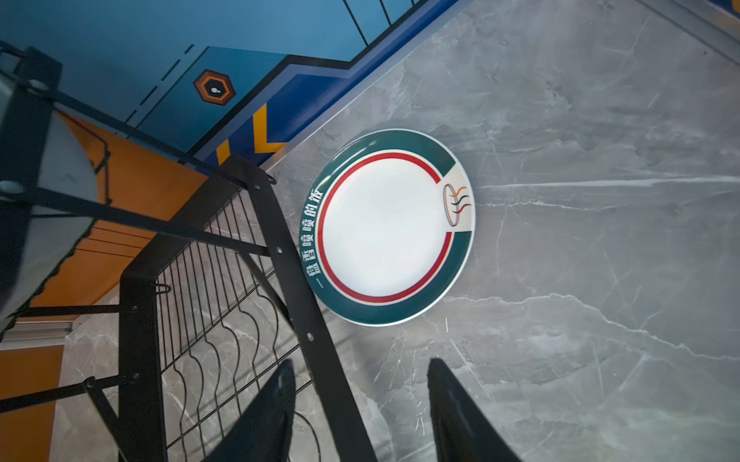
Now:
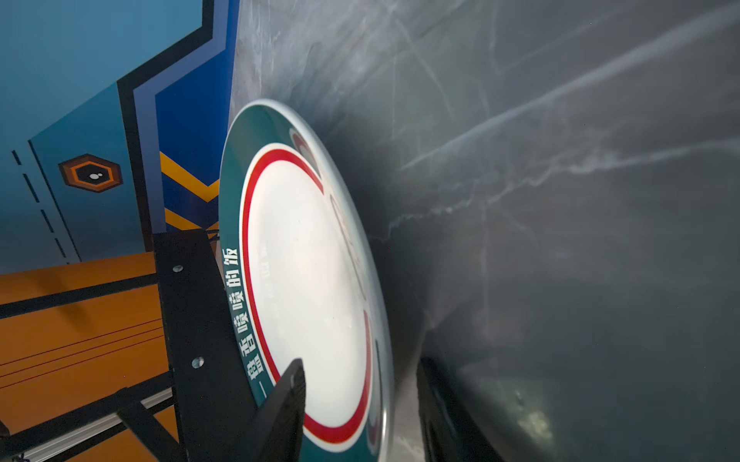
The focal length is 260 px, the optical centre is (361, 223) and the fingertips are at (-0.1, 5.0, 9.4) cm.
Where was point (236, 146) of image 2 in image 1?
[377, 140]
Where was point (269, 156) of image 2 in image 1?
[398, 155]
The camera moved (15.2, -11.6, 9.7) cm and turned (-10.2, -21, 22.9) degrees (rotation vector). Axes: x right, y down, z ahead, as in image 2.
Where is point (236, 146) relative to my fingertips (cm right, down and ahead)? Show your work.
In image 1: (377, 140)
Lens distortion: small
Without the rotation = (377, 140) rotated by (10.2, 21, -22.9) degrees = (431, 57)
Disparity in x = 431 - 236 = 195 px
Pixels from centre = 431 - 361 = 70 px
Depth = (focal length · move right - pixels from centre · move ahead) / disparity = (260 · 15.2 - 70 · 9.7) / 195 = (3952 - 679) / 195 = 3273 / 195 = 16.8 cm
Right of the camera ≈ -8.1 cm
Down from the camera ≈ -4.6 cm
Offset = (right, down, depth) - fingertips = (-8.1, -4.6, 16.8) - (-0.1, 5.0, 9.4) = (-8.0, -9.6, 7.4) cm
Would the fingertips close on that exact spot? no
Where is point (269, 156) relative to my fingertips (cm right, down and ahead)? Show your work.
In image 1: (398, 155)
Lens distortion: small
Without the rotation = (398, 155) rotated by (10.2, 21, -22.9) degrees = (462, 60)
Disparity in x = 462 - 269 = 193 px
Pixels from centre = 462 - 361 = 101 px
Depth = (focal length · move right - pixels from centre · move ahead) / disparity = (260 · 15.2 - 101 · 9.7) / 193 = (3952 - 979.7) / 193 = 2972.3 / 193 = 15.4 cm
Right of the camera ≈ -5.4 cm
Down from the camera ≈ -3.7 cm
Offset = (right, down, depth) - fingertips = (-5.4, -3.7, 15.4) - (-0.1, 5.0, 9.4) = (-5.3, -8.7, 6.0) cm
Would the fingertips close on that exact spot? no
